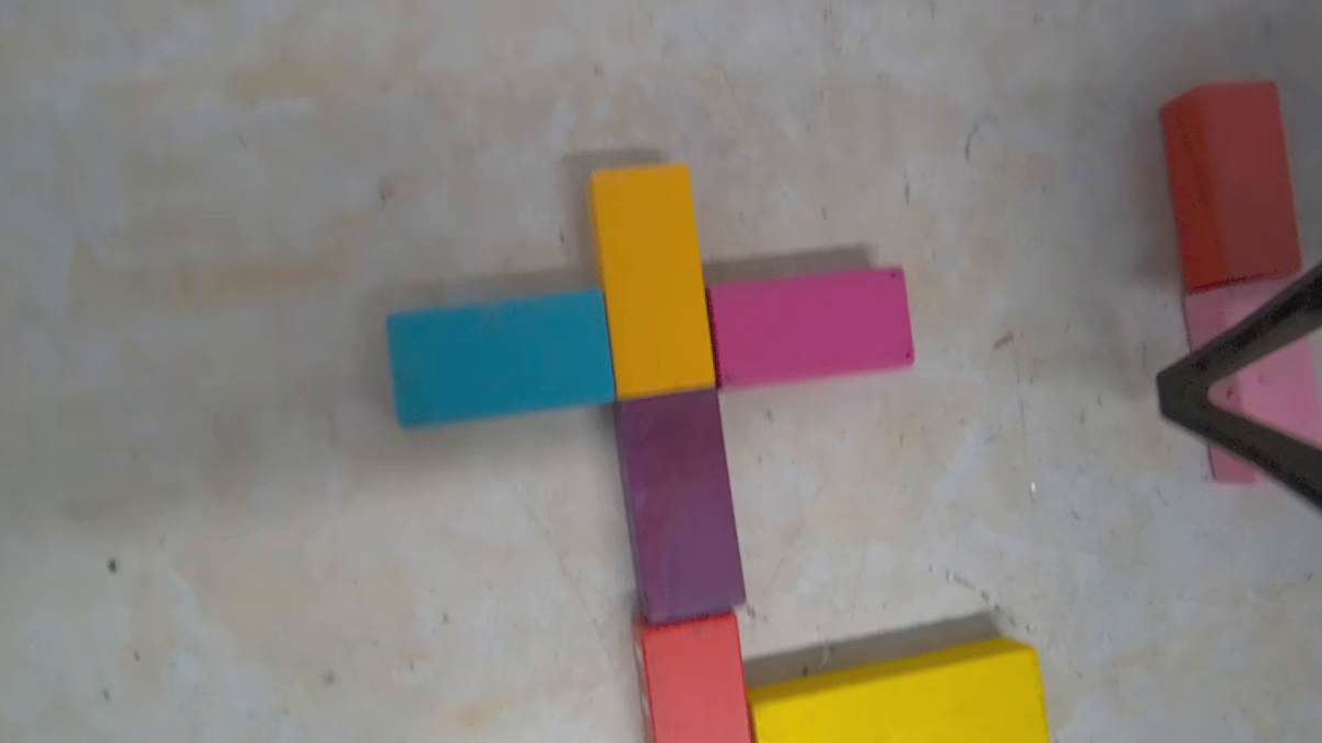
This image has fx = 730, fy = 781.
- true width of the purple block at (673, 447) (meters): 0.03
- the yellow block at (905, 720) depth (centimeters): 21
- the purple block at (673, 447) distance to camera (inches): 8
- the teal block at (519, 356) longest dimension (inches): 2
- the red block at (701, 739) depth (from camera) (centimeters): 20
